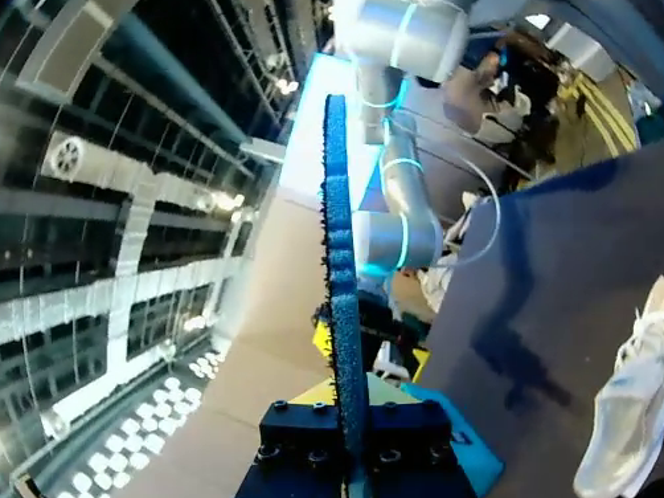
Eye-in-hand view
farther object (the spot at pixel (132, 247) | the spot at pixel (310, 264)) ... the spot at pixel (132, 247)
the spot at pixel (298, 427) distance from lens ... 0.07 m
nearer of the spot at pixel (521, 281) and the spot at pixel (218, 313) ... the spot at pixel (521, 281)
nearer item, the spot at pixel (455, 166) vs the spot at pixel (490, 260) ... the spot at pixel (490, 260)
Euclidean the spot at pixel (455, 166)–the spot at pixel (132, 247) ... 4.79 m
dist the spot at pixel (298, 427) to the spot at pixel (521, 281) ... 0.67 m
